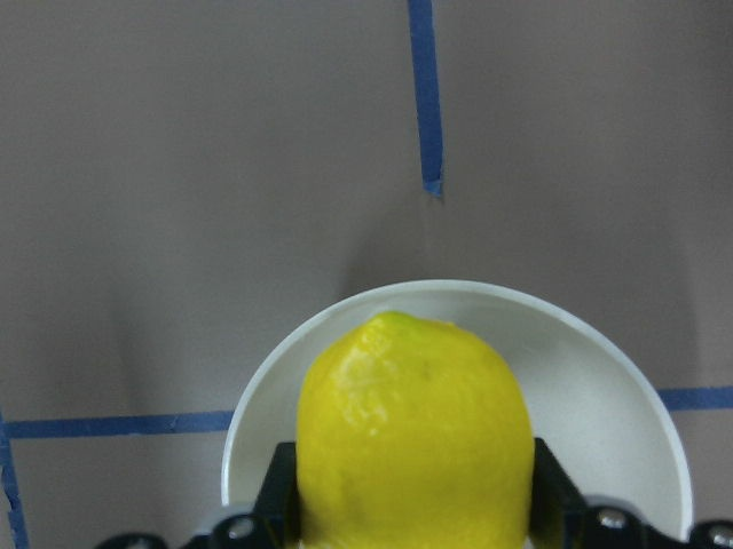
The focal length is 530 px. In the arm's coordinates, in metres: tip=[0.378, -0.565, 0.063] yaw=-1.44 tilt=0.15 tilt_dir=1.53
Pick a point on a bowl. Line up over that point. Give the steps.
Bowl: pixel (601, 418)
Where the gripper would land: (408, 467)
Gap right in the image ≈ 0.075 m
Gap up in the image ≈ -0.008 m (as if seen from straight overhead; perspective puts the point's pixel above the landing spot)
Image right, in the arm's axes = (cos(yaw), sin(yaw)) = (cos(-1.44), sin(-1.44)) = (0.130, -0.991)
Image up, in the arm's axes = (-sin(yaw), cos(yaw)) = (0.991, 0.130)
Move = gap right * image right + gap up * image up = 0.075 * (0.130, -0.991) + (-0.008) * (0.991, 0.130) = (0.002, -0.075) m
Goal = tip + move = (0.378, -0.565) + (0.002, -0.075) = (0.380, -0.640) m
Length of the move = sqrt(0.002^2 + (-0.075)^2) = 0.075 m
Lined up before moving (within 0.02 m)? 0.075 >= 0.02, so no
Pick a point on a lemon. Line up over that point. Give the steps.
Lemon: pixel (416, 446)
Where the gripper would land: (408, 467)
Gap right in the image ≈ 0.006 m
Gap up in the image ≈ 0.022 m
Image right, in the arm's axes = (cos(yaw), sin(yaw)) = (cos(-1.44), sin(-1.44)) = (0.130, -0.991)
Image up, in the arm's axes = (-sin(yaw), cos(yaw)) = (0.991, 0.130)
Move = gap right * image right + gap up * image up = 0.006 * (0.130, -0.991) + 0.022 * (0.991, 0.130) = (0.023, -0.003) m
Goal = tip + move = (0.378, -0.565) + (0.023, -0.003) = (0.401, -0.568) m
Length of the move = sqrt(0.023^2 + (-0.003)^2) = 0.023 m
Lined up before moving (within 0.02 m)? 0.023 >= 0.02, so no
